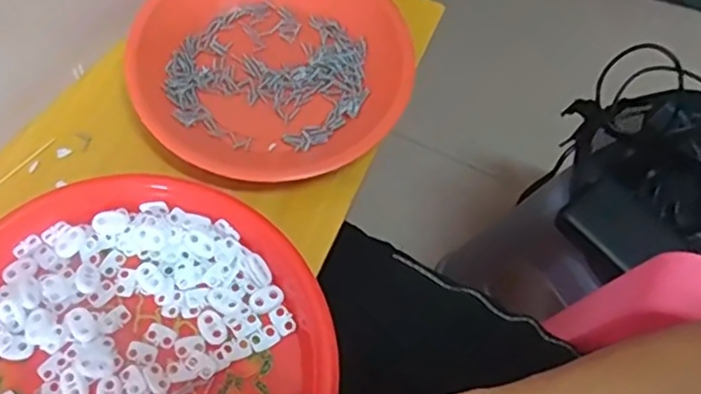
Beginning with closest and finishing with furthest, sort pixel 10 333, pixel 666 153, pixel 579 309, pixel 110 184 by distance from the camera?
pixel 10 333 < pixel 110 184 < pixel 579 309 < pixel 666 153

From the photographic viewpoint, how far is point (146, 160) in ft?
1.456

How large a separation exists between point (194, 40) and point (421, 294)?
25.2 cm

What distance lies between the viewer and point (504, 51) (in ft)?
3.921

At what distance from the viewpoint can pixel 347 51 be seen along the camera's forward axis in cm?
50.0

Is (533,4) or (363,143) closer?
(363,143)

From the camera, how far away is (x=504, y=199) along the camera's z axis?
100.2 cm

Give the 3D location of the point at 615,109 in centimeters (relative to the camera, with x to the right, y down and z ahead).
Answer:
(27.3, -8.9, 75.0)

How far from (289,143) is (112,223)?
0.438 feet

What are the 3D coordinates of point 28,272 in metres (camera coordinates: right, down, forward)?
(-0.204, 0.047, 0.394)

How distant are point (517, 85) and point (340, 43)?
0.762 meters

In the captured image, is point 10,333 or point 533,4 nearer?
point 10,333

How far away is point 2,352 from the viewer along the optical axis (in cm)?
36.7

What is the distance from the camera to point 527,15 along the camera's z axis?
1.195 m

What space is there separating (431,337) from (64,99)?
0.316 meters

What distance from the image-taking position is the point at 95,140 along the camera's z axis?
446 mm

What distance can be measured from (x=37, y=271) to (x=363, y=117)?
0.242 meters

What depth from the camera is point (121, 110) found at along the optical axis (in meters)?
0.456

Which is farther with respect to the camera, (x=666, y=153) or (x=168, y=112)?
(x=666, y=153)

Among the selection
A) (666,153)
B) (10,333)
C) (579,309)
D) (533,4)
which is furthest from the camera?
(533,4)

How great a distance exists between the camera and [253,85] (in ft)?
1.573

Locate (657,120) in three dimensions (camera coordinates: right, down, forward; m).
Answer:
(0.287, -0.070, 0.684)

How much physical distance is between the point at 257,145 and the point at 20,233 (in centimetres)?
16.8
